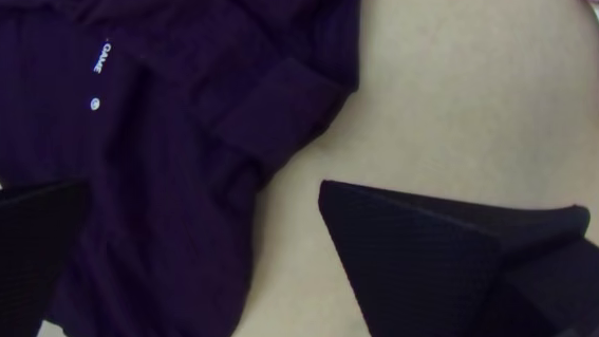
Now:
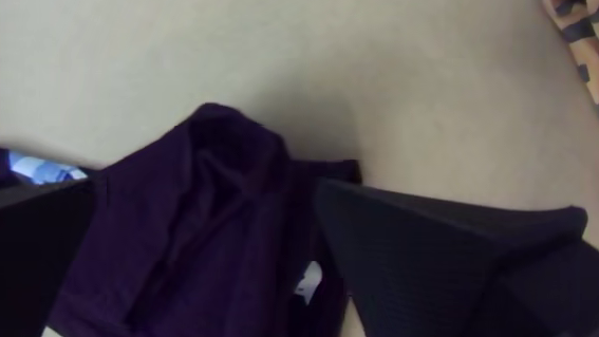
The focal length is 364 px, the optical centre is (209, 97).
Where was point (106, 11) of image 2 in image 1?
out of view
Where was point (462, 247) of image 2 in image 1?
on the gripper
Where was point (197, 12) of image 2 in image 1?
out of view
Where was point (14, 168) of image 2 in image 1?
out of view
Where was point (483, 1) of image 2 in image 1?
out of view
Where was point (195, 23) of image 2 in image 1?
out of view
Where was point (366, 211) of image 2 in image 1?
on the gripper
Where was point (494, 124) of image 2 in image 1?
out of view
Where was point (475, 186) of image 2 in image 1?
out of view
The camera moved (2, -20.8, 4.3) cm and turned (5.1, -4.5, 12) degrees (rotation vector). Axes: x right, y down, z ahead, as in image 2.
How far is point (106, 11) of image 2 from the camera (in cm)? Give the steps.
Match in image 1: out of view, so can't triangulate
Estimated depth ≈ 30.0 cm
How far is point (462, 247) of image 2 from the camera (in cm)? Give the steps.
Match in image 1: it moves with the camera, so can't triangulate
Estimated depth ≈ 4.6 cm
